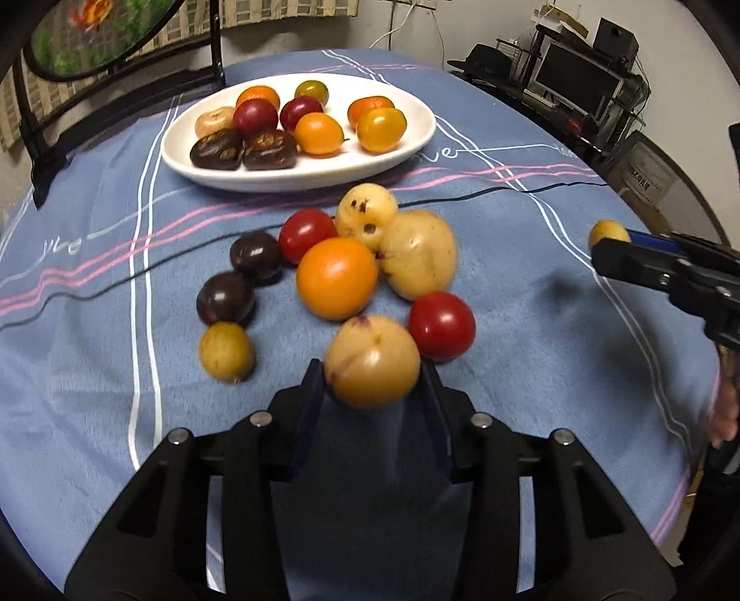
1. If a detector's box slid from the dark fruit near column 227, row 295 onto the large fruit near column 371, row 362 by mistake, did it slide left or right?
right
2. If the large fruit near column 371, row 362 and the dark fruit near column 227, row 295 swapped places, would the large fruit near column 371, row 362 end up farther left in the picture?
yes
